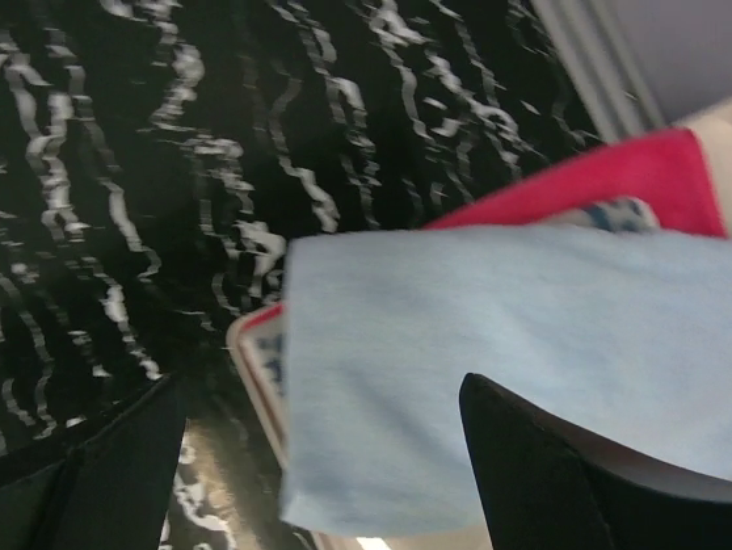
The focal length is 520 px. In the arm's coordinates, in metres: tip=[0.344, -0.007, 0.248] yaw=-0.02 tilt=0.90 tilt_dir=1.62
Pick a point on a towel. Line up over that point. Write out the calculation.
Towel: at (614, 331)
Where the gripper would land: (347, 360)
Error right in the picture ≈ 0.153 m
Error up in the picture ≈ 0.015 m
Picture right, in the arm's axes = (cos(yaw), sin(yaw)) = (cos(-0.02), sin(-0.02)) = (1.000, -0.020)
Picture up, in the arm's axes = (-sin(yaw), cos(yaw)) = (0.020, 1.000)
Move = error right × picture right + error up × picture up = 0.153 × (1.000, -0.020) + 0.015 × (0.020, 1.000) = (0.153, 0.012) m
New position = tip + move = (0.344, -0.007) + (0.153, 0.012) = (0.497, 0.005) m
Length of the move = √(0.153² + 0.012²) = 0.153 m
Lined up to begin with (within 0.02 m)? 0.153 ≥ 0.02, so no
